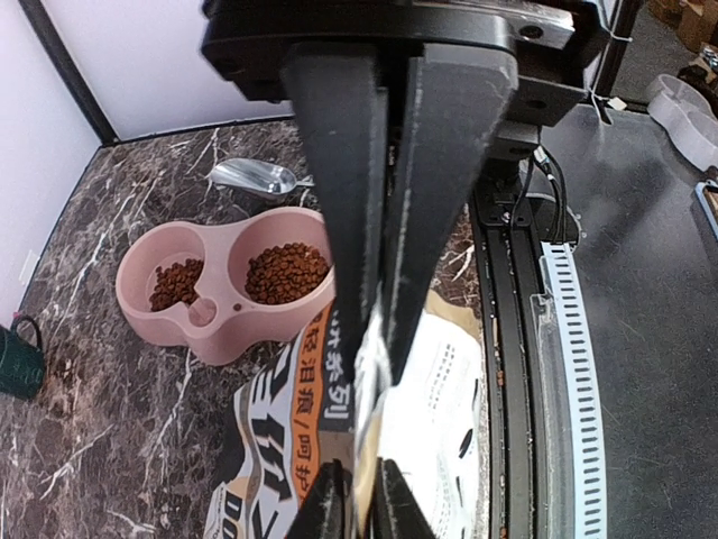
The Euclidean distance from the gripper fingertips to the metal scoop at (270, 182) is 17 inches.
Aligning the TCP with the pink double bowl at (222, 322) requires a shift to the left.
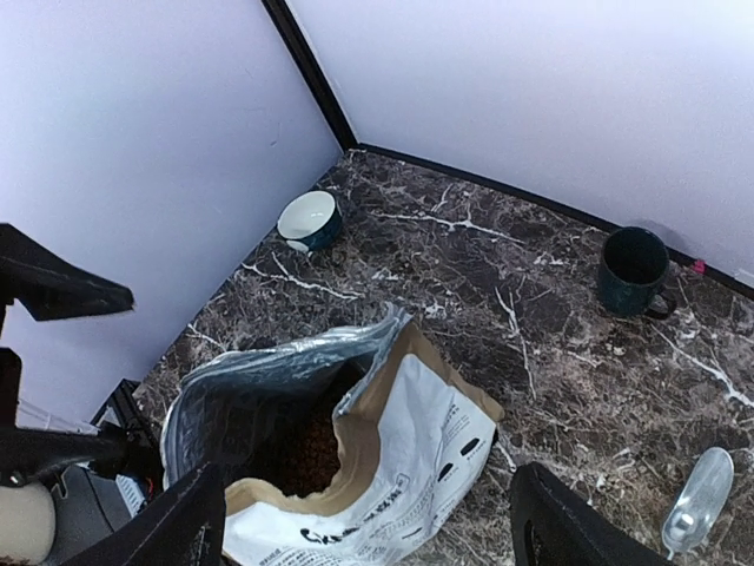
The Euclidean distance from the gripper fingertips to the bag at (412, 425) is 6 inches.
